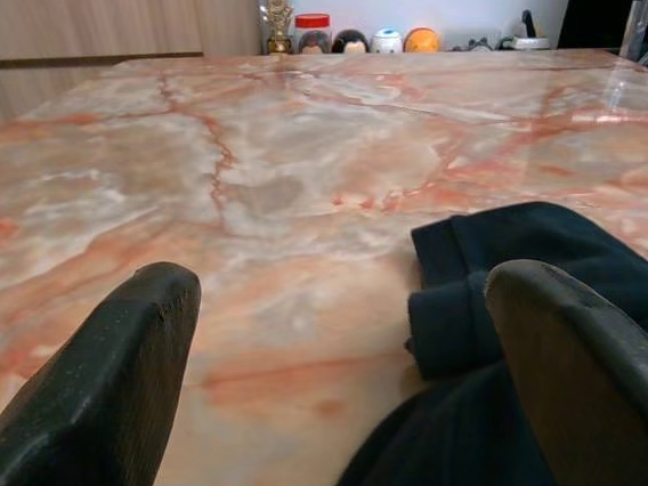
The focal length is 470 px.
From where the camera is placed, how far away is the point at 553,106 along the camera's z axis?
569mm

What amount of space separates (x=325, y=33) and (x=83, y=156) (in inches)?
40.17

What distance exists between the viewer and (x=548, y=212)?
0.824 ft

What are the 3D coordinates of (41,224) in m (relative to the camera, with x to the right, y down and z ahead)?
(-0.218, -0.015, 0.356)

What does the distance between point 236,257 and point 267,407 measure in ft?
0.407

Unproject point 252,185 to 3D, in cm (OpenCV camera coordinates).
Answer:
(-6.1, -5.0, 40.2)

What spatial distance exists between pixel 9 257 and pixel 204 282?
0.148 metres

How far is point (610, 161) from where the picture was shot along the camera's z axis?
1.391 feet

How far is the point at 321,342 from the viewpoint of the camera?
0.242m

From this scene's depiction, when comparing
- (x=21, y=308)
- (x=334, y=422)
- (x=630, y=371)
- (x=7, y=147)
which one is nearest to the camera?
(x=630, y=371)

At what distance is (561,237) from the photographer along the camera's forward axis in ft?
0.772

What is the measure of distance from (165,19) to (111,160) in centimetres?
59.6

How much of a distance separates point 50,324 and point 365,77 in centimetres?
59.6

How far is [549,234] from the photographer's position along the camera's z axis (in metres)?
0.240

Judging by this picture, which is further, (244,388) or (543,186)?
(543,186)

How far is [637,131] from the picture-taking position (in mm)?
489

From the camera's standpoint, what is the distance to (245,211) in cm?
36.2

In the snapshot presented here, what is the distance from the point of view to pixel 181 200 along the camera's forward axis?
1.256ft

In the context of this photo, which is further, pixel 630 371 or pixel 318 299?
pixel 318 299

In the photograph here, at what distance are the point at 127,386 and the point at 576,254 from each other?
8.73 inches

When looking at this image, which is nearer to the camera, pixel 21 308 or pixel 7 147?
pixel 21 308

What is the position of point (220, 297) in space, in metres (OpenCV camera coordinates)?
(-0.061, 0.032, 0.275)

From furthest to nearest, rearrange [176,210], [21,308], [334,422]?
[176,210]
[21,308]
[334,422]
